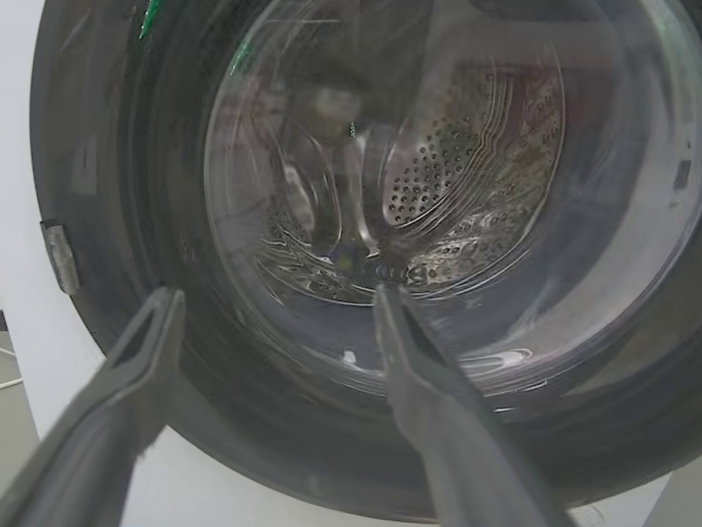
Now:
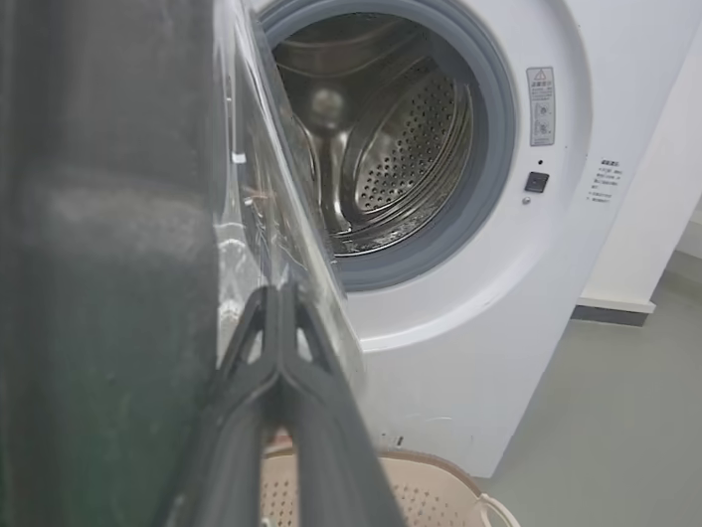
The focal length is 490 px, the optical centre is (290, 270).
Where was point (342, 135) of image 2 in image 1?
[359, 137]
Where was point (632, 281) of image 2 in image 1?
out of view
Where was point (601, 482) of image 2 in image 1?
out of view
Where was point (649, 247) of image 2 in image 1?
out of view
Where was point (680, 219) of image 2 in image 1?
out of view
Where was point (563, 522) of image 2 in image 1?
out of view
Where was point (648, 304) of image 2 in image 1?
out of view
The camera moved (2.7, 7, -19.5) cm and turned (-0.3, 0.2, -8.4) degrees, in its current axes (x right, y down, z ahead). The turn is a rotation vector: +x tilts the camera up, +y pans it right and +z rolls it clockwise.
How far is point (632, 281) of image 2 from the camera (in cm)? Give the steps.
In image 1: out of view, so can't triangulate
Depth ≈ 126.2 cm
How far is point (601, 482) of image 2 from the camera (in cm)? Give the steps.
In image 1: out of view, so can't triangulate
Depth ≈ 80.7 cm
